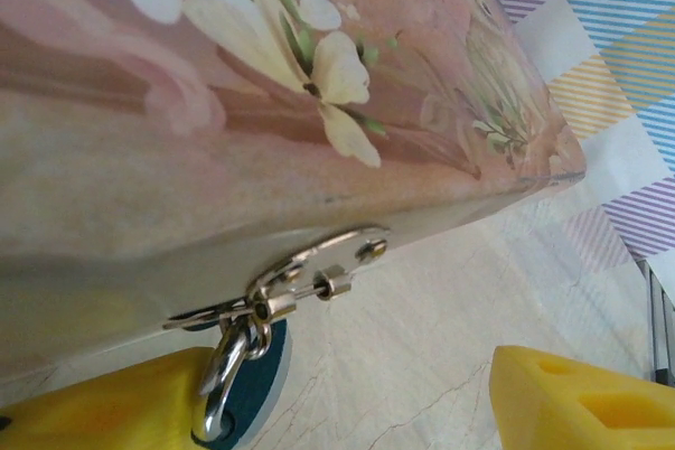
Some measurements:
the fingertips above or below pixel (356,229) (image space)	below
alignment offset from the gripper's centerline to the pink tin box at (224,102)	left 1.6 centimeters and up 6.0 centimeters
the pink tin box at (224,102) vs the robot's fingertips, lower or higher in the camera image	higher
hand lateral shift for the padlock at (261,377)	left 1.9 centimeters
